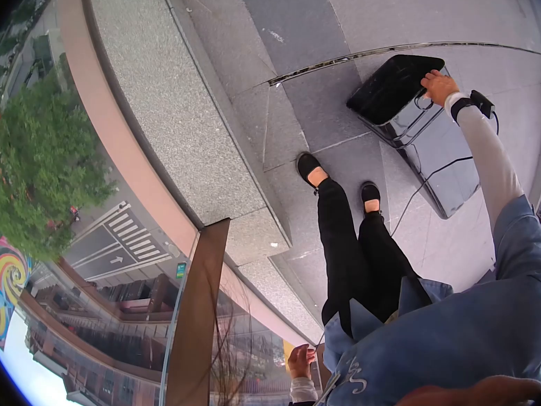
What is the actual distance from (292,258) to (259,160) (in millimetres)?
569

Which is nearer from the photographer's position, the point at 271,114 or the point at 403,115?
the point at 403,115

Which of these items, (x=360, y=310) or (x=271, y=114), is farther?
(x=271, y=114)

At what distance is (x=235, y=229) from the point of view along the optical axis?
0.762 metres

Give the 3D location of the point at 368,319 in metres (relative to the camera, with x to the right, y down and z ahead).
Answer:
(0.206, 0.252, 0.373)

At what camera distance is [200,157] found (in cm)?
60.8

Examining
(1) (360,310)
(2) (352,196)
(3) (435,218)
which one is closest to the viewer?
(1) (360,310)

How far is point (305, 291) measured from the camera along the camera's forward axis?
4.151 ft

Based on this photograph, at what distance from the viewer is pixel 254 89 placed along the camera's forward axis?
689 millimetres

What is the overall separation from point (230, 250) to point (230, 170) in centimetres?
33.9

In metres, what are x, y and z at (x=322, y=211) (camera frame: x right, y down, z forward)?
(0.178, 0.030, 0.716)

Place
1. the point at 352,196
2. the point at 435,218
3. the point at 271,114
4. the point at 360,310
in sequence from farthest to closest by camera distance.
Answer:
the point at 435,218
the point at 352,196
the point at 271,114
the point at 360,310

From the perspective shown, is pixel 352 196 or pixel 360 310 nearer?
pixel 360 310

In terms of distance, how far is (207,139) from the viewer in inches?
22.89

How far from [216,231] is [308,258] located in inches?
23.84

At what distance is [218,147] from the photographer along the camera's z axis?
0.597 metres

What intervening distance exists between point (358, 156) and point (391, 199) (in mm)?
323

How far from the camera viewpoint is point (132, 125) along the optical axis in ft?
1.734

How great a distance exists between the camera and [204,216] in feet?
2.375

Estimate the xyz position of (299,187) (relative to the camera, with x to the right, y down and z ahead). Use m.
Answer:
(0.122, -0.065, 0.875)

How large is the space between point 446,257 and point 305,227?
1406mm

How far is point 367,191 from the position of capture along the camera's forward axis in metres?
0.870

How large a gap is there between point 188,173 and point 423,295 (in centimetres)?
73.0
